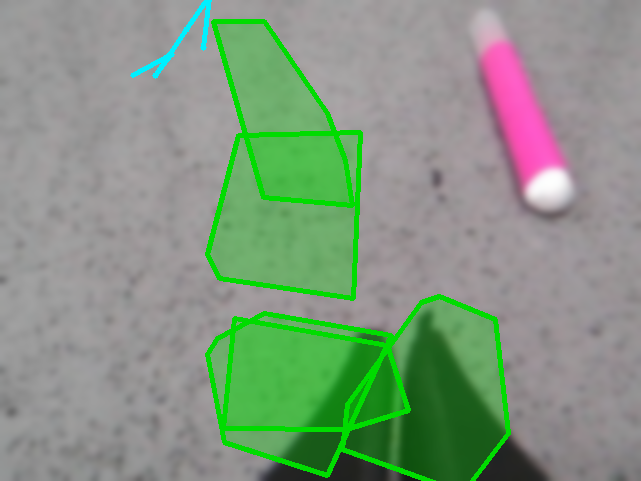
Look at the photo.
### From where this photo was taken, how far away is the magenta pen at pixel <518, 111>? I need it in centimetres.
25 cm.

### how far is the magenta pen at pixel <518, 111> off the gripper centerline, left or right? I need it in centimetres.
Right: 4 cm.

